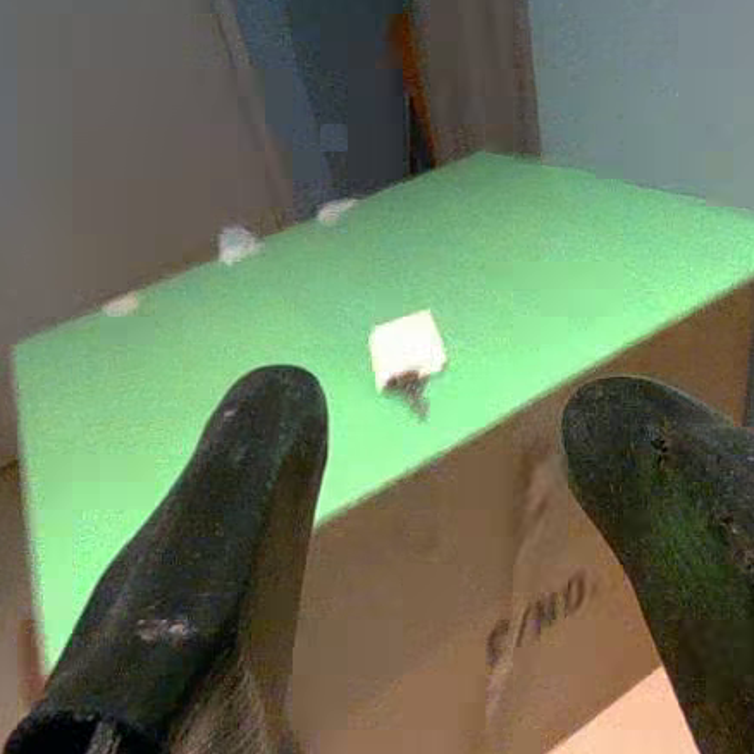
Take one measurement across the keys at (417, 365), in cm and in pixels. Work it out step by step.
Real size ≈ 5.0 cm
Endpoints: (375, 374), (446, 360)
Size in the image = sqrt((446 - 375)^2 + (374 - 360)^2) = 72 px
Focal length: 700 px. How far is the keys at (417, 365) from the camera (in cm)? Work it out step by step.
Distance from the camera = focal length * real size / size in the image = 700 * 5.0 / 72 = 48.6 cm
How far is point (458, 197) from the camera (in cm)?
77.3
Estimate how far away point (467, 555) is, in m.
0.49
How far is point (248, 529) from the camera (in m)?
0.07
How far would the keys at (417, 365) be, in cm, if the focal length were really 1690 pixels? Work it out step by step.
Distance from the camera = focal length * real size / size in the image = 1690 * 5.0 / 72 = 117.4 cm
